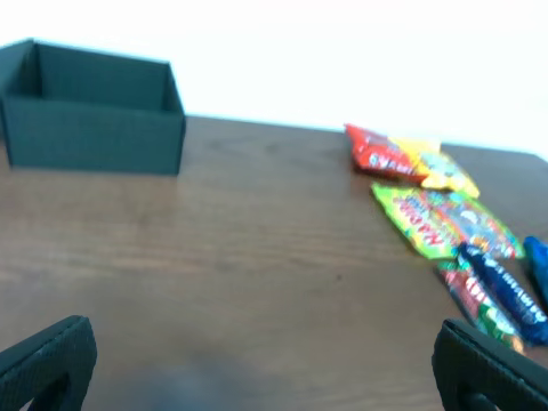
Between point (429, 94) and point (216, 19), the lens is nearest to point (216, 19).
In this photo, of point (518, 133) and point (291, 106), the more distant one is point (518, 133).
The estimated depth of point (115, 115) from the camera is 38.9 cm.
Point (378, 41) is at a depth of 67.6 cm.
